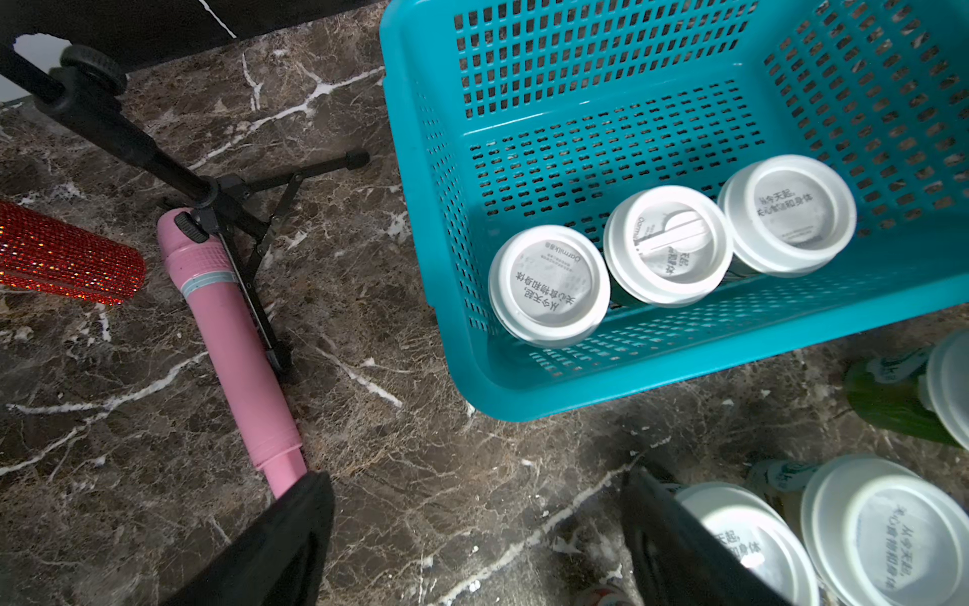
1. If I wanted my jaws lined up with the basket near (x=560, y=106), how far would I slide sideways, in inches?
right 3.1
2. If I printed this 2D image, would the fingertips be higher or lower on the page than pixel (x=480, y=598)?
Higher
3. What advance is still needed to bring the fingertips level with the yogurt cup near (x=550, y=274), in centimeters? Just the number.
12.9
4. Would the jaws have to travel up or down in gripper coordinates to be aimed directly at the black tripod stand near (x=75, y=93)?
up
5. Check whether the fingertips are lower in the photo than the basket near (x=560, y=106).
Yep
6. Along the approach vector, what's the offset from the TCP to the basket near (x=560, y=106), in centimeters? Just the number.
29.0
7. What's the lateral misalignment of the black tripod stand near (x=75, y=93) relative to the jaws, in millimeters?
left 177
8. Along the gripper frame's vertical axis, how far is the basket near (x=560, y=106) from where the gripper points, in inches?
up 3.6
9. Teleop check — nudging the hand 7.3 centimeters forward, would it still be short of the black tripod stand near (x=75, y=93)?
Yep
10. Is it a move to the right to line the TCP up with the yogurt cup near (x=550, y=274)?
Yep
